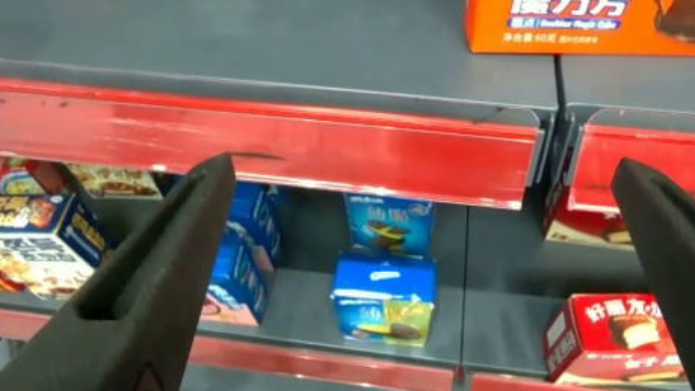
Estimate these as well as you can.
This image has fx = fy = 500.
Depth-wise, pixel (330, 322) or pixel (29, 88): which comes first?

Pixel (29, 88)

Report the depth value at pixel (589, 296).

0.471 m

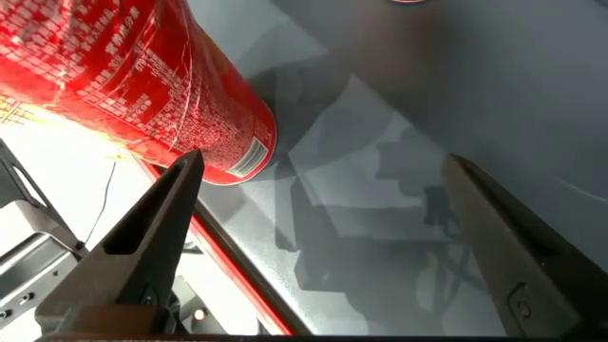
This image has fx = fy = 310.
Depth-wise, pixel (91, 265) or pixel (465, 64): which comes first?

Pixel (91, 265)

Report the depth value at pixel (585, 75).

0.215 m

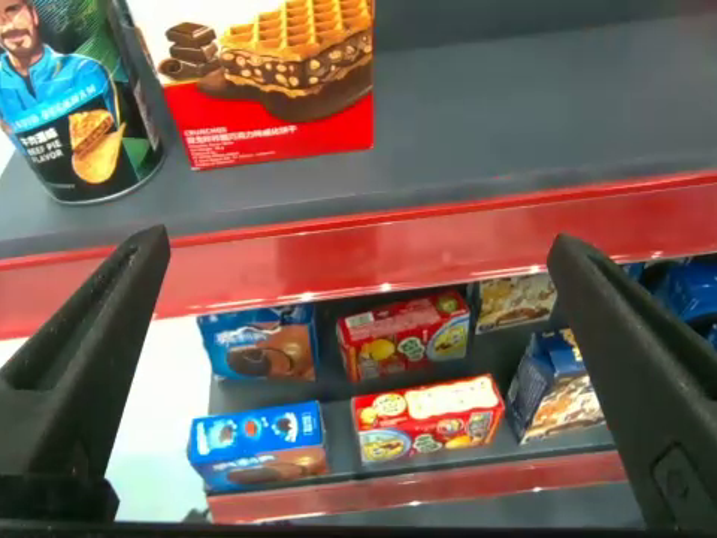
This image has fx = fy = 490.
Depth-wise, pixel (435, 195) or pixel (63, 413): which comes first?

Pixel (63, 413)

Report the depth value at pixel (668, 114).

0.257 m

